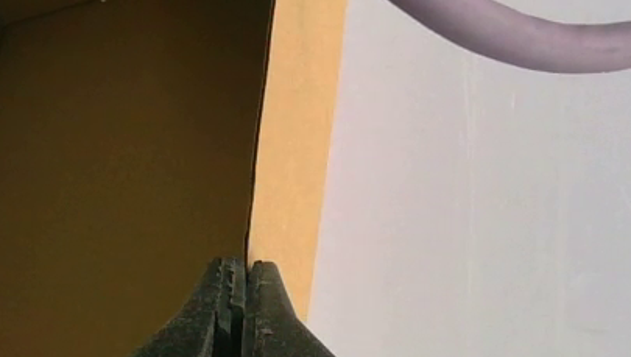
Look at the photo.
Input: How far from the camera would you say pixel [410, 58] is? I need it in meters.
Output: Somewhere near 0.548 m.
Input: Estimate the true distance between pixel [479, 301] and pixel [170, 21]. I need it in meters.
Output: Looks like 0.368 m.
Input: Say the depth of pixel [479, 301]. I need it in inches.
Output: The camera is 21.1 in from pixel [479, 301].
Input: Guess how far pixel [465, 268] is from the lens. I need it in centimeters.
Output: Depth: 53.8 cm.
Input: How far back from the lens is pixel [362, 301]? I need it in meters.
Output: Its depth is about 0.559 m.
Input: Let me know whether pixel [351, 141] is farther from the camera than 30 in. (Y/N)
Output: N
